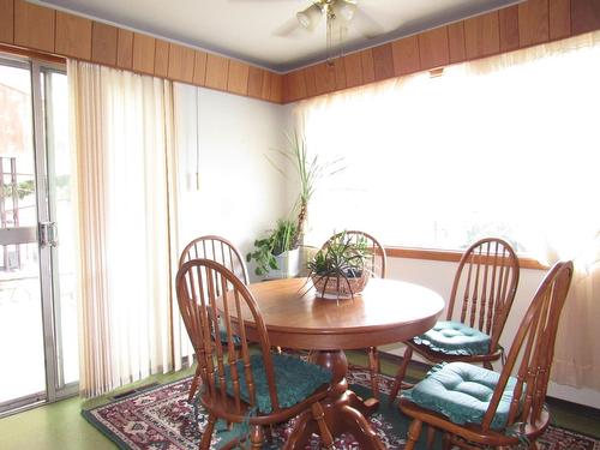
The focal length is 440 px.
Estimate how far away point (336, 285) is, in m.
1.983
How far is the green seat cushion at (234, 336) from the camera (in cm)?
236.1
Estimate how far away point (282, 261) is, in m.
3.400
